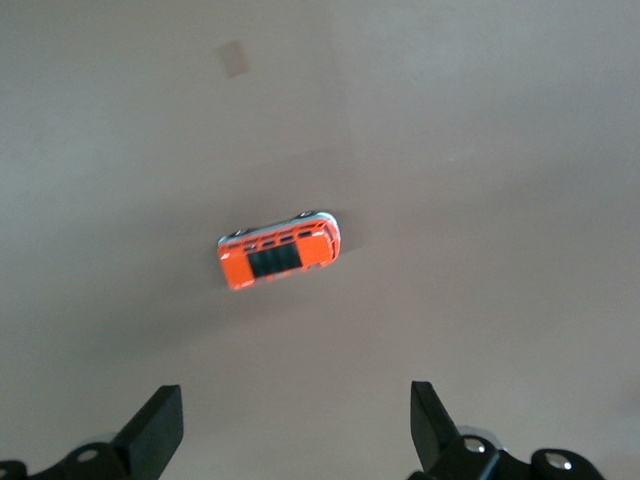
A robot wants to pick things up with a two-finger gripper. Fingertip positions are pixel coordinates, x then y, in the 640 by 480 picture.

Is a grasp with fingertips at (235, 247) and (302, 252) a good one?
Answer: No

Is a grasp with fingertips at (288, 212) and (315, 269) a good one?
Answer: Yes

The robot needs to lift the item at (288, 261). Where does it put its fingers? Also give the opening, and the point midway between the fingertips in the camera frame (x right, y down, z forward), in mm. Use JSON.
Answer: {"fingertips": [[278, 207], [291, 280]], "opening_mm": 81, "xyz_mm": [-40, 1, 405]}

